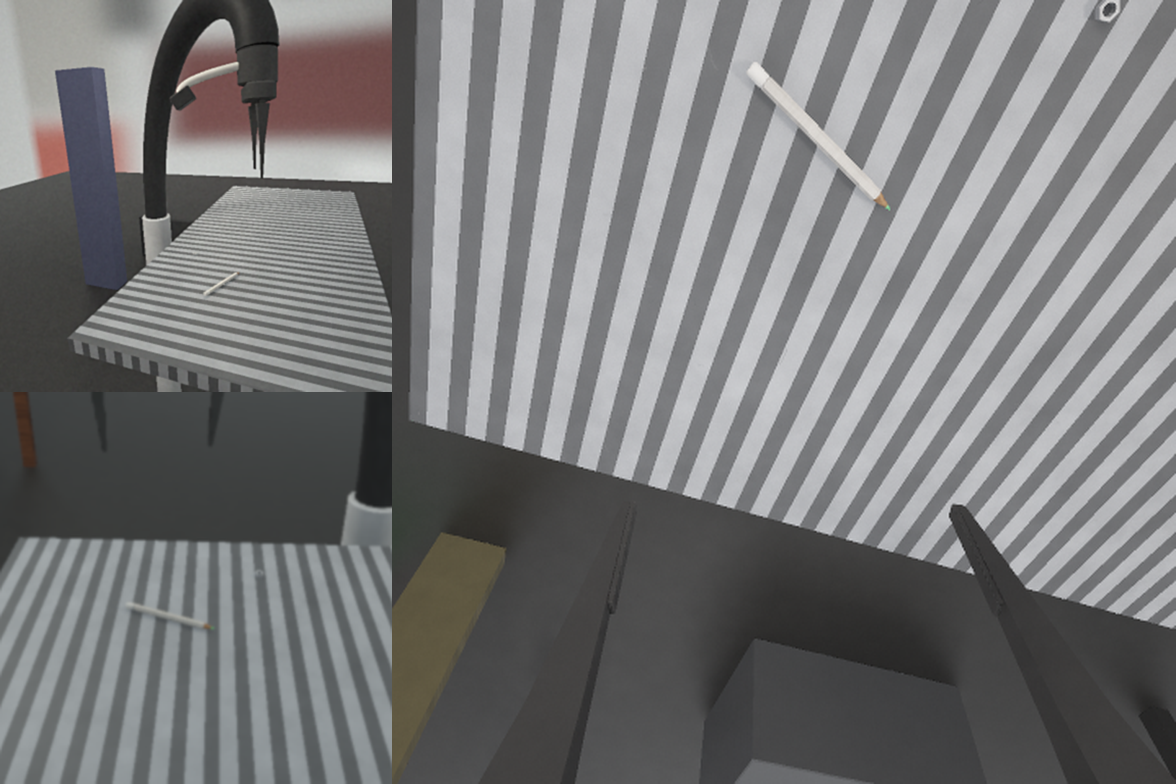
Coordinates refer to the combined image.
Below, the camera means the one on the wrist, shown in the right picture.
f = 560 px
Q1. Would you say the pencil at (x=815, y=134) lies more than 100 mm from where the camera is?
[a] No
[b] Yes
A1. [b]

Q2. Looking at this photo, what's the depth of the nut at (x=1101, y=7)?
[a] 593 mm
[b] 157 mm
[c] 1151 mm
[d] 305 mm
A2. [d]

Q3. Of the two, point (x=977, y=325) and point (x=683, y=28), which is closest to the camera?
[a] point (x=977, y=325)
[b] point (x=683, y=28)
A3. [b]

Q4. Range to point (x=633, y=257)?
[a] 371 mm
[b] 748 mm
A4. [a]

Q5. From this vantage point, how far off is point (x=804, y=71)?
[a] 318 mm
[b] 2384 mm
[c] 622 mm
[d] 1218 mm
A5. [a]

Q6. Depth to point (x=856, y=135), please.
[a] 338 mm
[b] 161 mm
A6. [a]

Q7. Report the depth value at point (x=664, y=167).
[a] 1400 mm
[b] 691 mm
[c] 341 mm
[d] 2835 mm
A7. [c]

